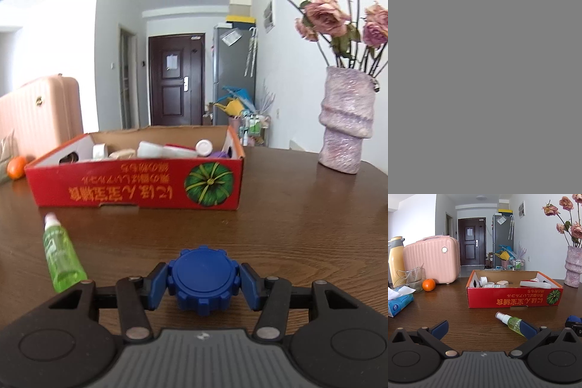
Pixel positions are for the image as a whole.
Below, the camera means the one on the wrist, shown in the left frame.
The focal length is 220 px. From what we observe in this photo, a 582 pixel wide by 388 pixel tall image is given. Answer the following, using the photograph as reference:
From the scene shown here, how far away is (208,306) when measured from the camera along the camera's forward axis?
0.380 ft

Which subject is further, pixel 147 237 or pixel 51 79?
pixel 51 79

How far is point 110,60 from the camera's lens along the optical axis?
8.660 feet

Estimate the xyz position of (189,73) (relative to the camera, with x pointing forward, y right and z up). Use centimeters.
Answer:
(418.3, -10.7, 252.8)

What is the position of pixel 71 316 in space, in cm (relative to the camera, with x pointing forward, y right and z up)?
(5.5, -4.0, -3.8)

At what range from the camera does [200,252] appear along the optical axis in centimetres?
14.4

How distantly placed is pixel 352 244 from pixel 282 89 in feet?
5.529

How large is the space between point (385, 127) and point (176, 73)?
451.0cm

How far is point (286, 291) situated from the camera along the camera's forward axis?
0.257 ft

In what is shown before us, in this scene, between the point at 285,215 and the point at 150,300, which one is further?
the point at 285,215

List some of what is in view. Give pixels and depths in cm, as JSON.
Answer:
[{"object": "green spray bottle", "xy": [59, 256], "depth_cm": 16.6}, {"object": "blue cog-edged lid", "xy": [203, 278], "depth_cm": 12.9}, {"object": "purple vase", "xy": [344, 131], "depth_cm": 38.5}, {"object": "red cardboard box", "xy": [132, 187], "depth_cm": 27.8}]

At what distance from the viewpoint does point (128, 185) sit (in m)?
0.277

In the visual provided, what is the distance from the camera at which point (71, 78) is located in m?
0.502

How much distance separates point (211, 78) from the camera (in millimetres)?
4187

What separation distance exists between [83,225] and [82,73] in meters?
2.873

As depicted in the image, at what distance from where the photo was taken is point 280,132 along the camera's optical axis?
1642 millimetres

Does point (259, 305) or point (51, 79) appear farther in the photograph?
point (51, 79)

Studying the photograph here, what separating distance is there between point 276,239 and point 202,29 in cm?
485.5
